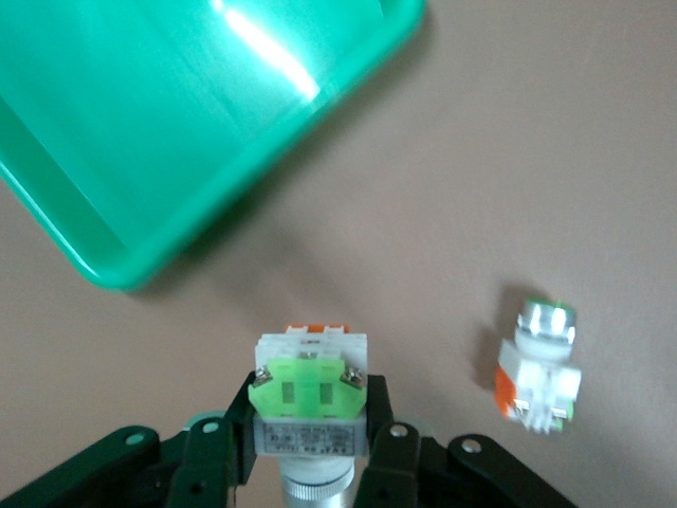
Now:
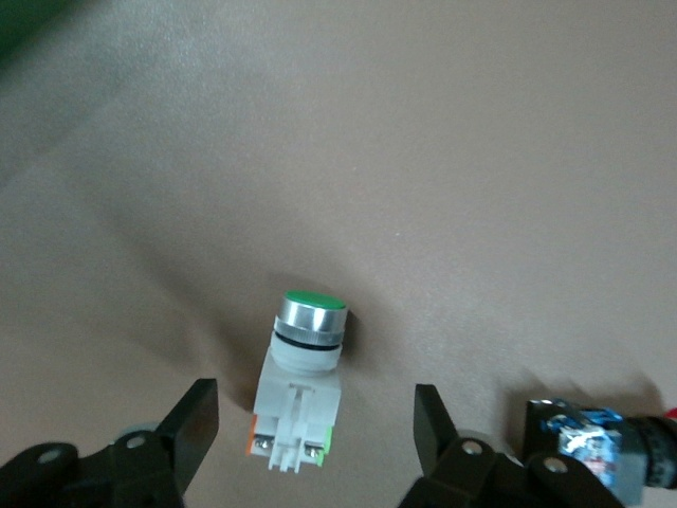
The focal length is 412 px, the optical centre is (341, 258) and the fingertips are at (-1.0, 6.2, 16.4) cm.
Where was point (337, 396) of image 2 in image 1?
[578, 378]
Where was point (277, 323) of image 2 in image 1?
[521, 319]
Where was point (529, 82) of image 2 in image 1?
out of view
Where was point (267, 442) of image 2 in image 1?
[523, 407]
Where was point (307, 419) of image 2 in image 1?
[555, 393]
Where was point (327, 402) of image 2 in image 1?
[570, 382]
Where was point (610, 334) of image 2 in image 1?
out of view
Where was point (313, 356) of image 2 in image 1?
[553, 345]
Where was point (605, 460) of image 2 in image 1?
out of view
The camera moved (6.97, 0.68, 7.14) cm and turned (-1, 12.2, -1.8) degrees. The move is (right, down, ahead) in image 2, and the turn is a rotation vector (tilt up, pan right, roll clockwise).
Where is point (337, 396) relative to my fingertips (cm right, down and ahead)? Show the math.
Same point in image 1: (578, 378)
Lens distortion: small
Corrected for the turn = (578, 378) rotated by (1, -12.2, 1.8) degrees = (468, 365)
Disparity in x = 468 - 337 = 131 px
Pixels from centre = 468 - 341 = 127 px
Depth = (focal length × move right - pixels from centre × move ahead) / disparity = (412 × 6.97 - 127 × 7.14) / 131 = (2871.64 - 906.78) / 131 = 1964.86 / 131 = 15.0 cm
Right of the camera = (x - centre x) × depth / focal length = (337 - 341) × 15.0 / 412 = -0.1 cm
Down from the camera = (y - centre y) × depth / focal length = (396 - 258) × 15.0 / 412 = 5.0 cm
Offset = (right, down, depth) - fingertips = (-0.1, 5.0, 15.0) - (-1.0, 6.2, 16.4) = (0.9, -1.2, -1.4) cm
Would closing now pinch that exact spot? maybe
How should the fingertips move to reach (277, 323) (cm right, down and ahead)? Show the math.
Same point in image 1: (521, 319)
Lens distortion: small
Corrected for the turn = (521, 319) rotated by (1, -12.2, 1.8) degrees = (422, 312)
Disparity in x = 422 - 277 = 145 px
Pixels from centre = 422 - 341 = 81 px
Depth = (focal length × move right - pixels from centre × move ahead) / disparity = (412 × 6.97 - 81 × 7.14) / 145 = (2871.64 - 578.34) / 145 = 2293.3 / 145 = 15.8 cm
Right of the camera = (x - centre x) × depth / focal length = (277 - 341) × 15.8 / 412 = -2.5 cm
Down from the camera = (y - centre y) × depth / focal length = (323 - 258) × 15.8 / 412 = 2.5 cm
Offset = (right, down, depth) - fingertips = (-2.5, 2.5, 15.8) - (-1.0, 6.2, 16.4) = (-1.5, -3.7, -0.6) cm
Would closing now pinch that exact spot? no
